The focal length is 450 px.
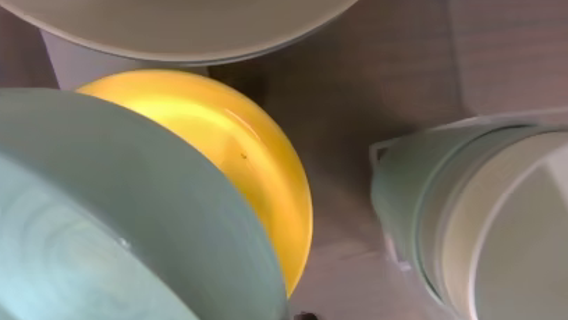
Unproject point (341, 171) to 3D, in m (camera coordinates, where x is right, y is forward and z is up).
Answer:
(0.032, 0.251, -0.007)

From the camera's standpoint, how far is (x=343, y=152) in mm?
249

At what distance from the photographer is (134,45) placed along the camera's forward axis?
0.519ft

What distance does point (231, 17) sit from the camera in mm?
181

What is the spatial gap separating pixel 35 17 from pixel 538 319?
0.616 feet

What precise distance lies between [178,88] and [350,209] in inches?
5.00

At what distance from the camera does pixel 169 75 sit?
0.167 metres

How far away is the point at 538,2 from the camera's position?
0.253 m

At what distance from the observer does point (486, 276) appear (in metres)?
0.130

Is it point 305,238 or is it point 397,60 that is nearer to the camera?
point 305,238

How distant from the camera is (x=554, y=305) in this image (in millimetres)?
137

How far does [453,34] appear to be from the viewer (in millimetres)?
249

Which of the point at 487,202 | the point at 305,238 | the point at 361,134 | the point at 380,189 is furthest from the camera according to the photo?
the point at 361,134

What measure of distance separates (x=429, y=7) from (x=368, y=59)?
0.044 m

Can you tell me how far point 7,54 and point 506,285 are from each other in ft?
0.782

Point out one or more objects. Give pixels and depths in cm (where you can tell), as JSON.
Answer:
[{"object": "yellow bowl", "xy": [251, 169], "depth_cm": 17.5}, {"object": "pale green bowl", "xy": [56, 260]}]

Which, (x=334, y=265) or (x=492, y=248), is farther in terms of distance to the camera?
(x=334, y=265)

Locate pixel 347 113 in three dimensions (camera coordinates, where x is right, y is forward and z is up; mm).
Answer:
(35, 247, 25)
